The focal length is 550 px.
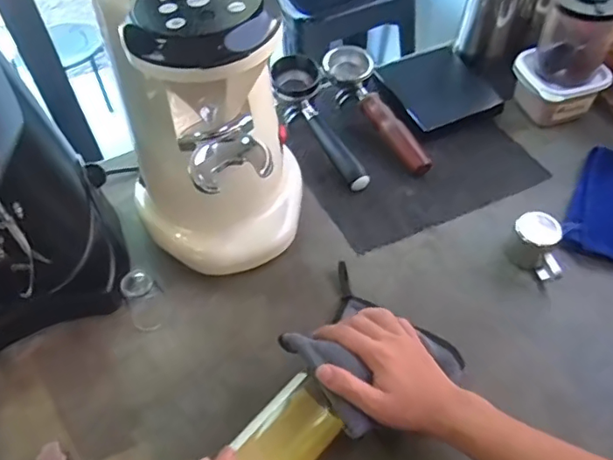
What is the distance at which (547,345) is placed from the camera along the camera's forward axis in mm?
595

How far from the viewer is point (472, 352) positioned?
57.8cm

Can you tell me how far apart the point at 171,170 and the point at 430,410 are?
344 millimetres

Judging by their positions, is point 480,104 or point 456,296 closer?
point 456,296

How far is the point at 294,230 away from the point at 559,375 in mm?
328

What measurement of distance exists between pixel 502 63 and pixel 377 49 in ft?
2.51

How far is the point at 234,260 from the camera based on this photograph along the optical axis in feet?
2.06

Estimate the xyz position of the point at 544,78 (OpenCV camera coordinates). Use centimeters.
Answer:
(31.7, -20.3, 75.0)

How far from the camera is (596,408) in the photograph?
55.7 centimetres

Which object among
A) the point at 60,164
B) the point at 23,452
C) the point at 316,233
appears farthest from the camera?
the point at 316,233

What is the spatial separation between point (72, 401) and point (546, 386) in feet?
1.60

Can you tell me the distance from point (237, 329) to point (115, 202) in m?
0.26

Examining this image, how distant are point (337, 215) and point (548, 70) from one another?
34.9 cm

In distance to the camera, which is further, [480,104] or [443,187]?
[480,104]

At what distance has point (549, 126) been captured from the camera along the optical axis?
0.78 metres

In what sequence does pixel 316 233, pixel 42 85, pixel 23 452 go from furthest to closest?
pixel 42 85
pixel 316 233
pixel 23 452

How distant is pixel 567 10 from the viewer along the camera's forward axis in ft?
2.23

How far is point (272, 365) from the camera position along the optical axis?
57.7cm

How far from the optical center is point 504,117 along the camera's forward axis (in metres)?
0.80

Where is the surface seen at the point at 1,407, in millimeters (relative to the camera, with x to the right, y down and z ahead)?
(-321, 187, 570)

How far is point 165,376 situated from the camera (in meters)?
0.58

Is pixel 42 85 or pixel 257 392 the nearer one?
pixel 257 392

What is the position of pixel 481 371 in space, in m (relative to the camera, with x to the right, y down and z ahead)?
(0.177, 0.143, 0.568)
